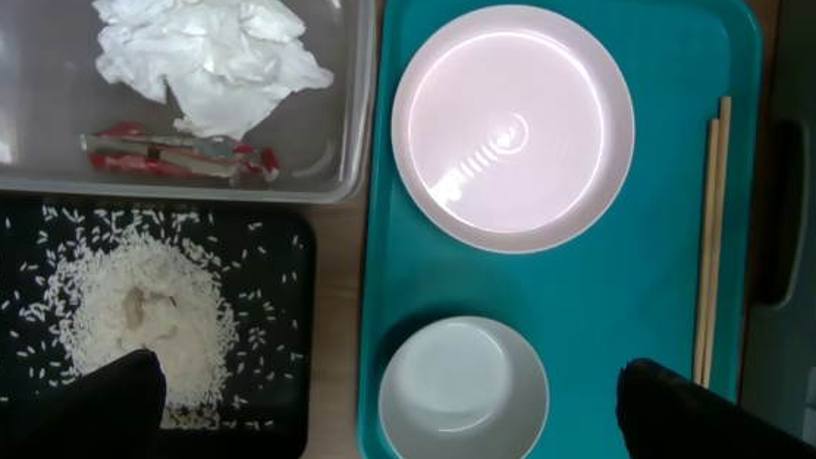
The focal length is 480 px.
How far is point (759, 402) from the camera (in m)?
0.383
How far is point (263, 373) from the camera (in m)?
0.368
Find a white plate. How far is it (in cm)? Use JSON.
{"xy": [512, 123], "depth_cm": 37.7}
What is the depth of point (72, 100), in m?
0.349
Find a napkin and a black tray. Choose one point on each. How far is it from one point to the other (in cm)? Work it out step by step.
Napkin: pixel (201, 40), depth ≈ 32.6 cm
Black tray: pixel (288, 383), depth ≈ 36.9 cm
Difference across the image ≈ 25.6 cm
Depth difference = 36.9 - 32.6 = 4.3 cm
Distance = √(difference across the image² + depth difference²) = √(25.6² + 4.3²) = 26.0 cm
